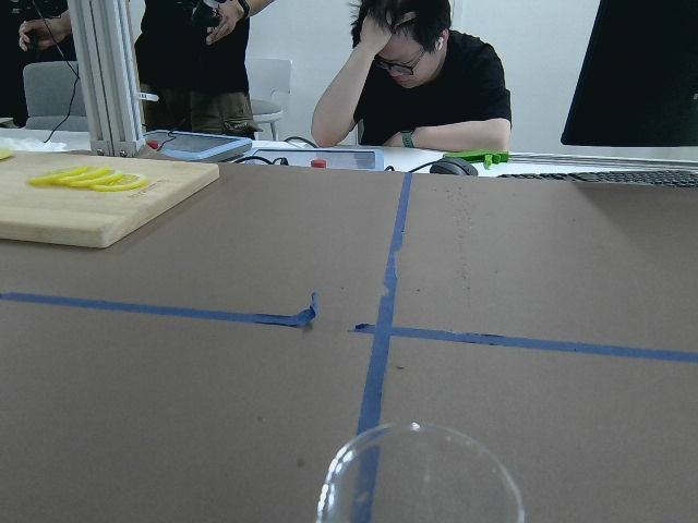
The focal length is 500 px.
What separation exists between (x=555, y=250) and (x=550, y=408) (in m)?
0.220

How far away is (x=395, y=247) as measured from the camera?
1.434ft

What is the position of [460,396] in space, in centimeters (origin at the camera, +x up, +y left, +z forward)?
(-7.0, -5.7, 25.9)

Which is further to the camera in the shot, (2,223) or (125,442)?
(2,223)

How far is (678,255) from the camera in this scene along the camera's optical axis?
43.4 cm

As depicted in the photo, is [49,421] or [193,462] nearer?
[193,462]

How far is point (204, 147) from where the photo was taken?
1117mm

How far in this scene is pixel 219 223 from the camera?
1.572ft

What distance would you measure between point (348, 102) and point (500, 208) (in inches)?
32.46

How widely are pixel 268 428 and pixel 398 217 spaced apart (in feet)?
1.026

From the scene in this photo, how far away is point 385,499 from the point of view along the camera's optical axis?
199mm

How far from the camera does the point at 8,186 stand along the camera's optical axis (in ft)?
1.680

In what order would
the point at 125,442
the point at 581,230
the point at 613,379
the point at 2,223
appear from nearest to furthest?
the point at 125,442 → the point at 613,379 → the point at 2,223 → the point at 581,230

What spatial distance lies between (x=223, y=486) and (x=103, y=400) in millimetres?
87

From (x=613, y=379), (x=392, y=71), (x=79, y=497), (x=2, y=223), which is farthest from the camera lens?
(x=392, y=71)

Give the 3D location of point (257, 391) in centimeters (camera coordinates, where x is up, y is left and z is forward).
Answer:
(-6.8, 4.7, 25.8)

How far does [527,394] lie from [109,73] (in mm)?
634

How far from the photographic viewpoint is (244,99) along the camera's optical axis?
5.584 ft

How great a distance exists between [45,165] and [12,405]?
1.452ft

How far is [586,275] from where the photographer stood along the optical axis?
0.394 m

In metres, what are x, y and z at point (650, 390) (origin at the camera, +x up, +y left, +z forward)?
(-0.069, -0.158, 0.265)

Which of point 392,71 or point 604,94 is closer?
point 604,94

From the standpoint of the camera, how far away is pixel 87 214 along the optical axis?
1.452 feet
